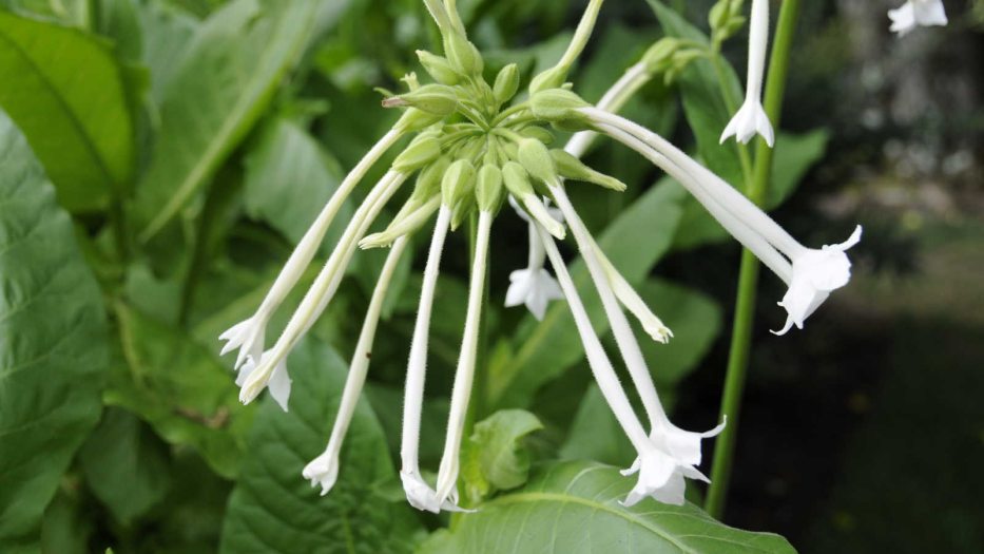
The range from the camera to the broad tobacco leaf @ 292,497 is 18 inches.
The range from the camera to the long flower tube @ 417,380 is 15 inches.
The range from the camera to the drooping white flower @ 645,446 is 14 inches.
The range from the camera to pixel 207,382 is 22 inches.
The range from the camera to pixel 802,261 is 14 inches.
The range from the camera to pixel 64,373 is 18 inches.
